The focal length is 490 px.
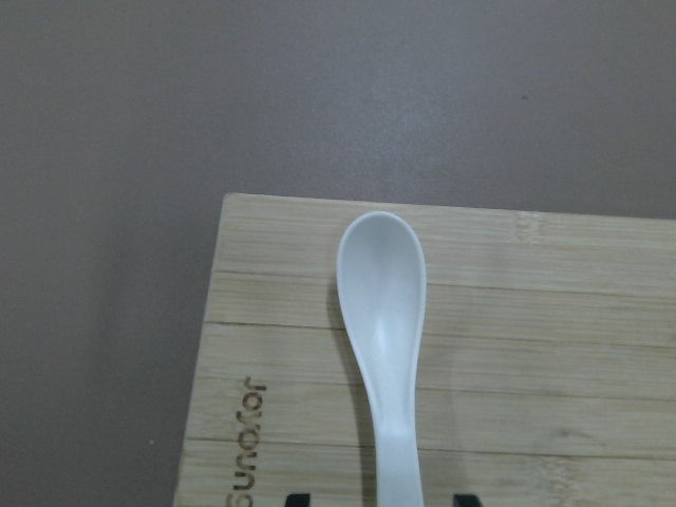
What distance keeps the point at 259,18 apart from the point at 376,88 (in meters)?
0.088

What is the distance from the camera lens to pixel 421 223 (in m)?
0.227

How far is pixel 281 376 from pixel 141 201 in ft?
0.378

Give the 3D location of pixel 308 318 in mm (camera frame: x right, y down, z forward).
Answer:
(-13, 28, 203)

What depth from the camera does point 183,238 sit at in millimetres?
232

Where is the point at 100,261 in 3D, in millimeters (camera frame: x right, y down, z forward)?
(-110, 4, 225)

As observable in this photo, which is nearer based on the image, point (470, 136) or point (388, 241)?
point (388, 241)

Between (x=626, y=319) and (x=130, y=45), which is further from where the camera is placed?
(x=130, y=45)

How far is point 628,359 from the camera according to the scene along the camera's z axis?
0.672 ft

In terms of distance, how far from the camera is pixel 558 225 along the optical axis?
0.759 feet

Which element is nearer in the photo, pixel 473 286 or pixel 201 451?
pixel 201 451

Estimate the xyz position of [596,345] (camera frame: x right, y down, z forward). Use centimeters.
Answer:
(10.9, 4.0, 20.6)

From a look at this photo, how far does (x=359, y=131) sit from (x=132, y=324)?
15.1 cm

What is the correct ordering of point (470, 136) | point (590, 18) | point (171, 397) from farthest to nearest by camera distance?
point (590, 18), point (470, 136), point (171, 397)

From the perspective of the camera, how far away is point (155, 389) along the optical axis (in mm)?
202

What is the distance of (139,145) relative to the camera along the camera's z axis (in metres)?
0.254

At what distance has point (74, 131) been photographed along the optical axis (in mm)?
255

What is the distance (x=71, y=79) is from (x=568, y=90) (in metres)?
0.286

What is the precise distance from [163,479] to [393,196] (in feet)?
0.532

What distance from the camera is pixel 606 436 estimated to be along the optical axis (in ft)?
0.627

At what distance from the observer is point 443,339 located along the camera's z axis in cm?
20.3

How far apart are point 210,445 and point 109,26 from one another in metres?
0.248

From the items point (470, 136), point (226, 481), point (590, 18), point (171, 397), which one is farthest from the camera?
point (590, 18)
